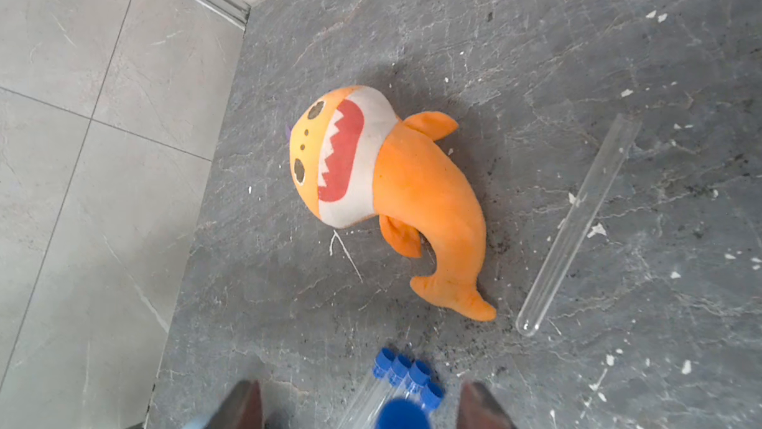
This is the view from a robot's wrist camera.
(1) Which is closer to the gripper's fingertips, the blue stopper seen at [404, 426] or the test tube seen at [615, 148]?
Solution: closer: the blue stopper
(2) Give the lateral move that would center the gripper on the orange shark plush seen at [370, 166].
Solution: It's 3 mm to the right.
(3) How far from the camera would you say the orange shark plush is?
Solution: Approximately 331 mm.
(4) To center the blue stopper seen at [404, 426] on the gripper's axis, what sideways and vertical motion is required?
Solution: Move the gripper 10 mm to the right and 23 mm down.
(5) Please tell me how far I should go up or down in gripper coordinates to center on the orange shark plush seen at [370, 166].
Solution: It's 64 mm down in the gripper's frame.
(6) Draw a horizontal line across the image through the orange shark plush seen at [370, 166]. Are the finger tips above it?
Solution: No.
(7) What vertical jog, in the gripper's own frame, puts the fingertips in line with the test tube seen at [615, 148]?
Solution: The up/down move of the end effector in its own frame that lines it up with the test tube seen at [615, 148] is 29 mm down.
